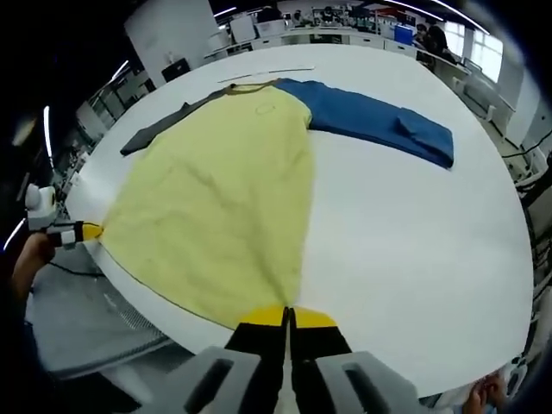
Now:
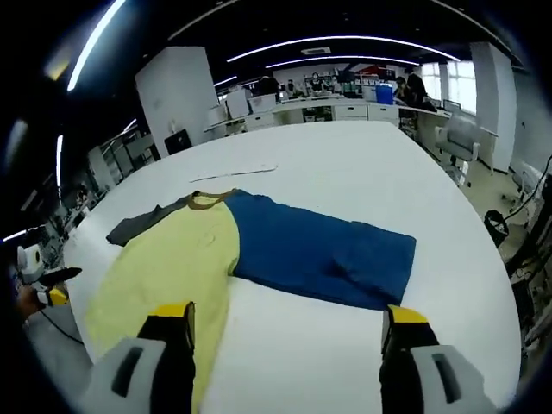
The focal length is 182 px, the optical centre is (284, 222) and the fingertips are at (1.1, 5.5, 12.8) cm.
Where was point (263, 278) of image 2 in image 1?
[343, 128]
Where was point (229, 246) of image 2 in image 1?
[296, 109]
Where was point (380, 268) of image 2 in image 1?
[433, 138]
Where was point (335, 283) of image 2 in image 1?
[403, 139]
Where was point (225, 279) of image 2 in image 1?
[302, 130]
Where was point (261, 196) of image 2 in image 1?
[313, 81]
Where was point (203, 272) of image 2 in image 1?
[272, 128]
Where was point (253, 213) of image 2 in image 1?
[310, 91]
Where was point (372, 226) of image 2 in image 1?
[418, 114]
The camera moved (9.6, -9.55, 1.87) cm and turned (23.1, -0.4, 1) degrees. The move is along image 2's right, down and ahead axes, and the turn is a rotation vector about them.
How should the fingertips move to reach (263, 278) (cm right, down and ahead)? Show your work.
In image 1: (343, 128)
Lens distortion: too large to triangulate
Depth by eye ~ 20.3 cm
Right of the camera ~ -2.5 cm
Down from the camera ~ 6.4 cm
Offset = (right, down, depth) - fingertips = (-2.5, 6.4, 20.3) - (1.1, 5.5, 12.8) = (-3.6, 0.9, 7.5) cm
Between the fingers? no
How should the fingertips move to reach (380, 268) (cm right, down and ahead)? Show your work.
In image 1: (433, 138)
Lens distortion: too large to triangulate
Depth by eye ~ 17.9 cm
Right of the camera ~ 10.7 cm
Down from the camera ~ 5.1 cm
Offset = (right, down, depth) - fingertips = (10.7, 5.1, 17.9) - (1.1, 5.5, 12.8) = (9.6, -0.4, 5.1) cm
Between the fingers? no
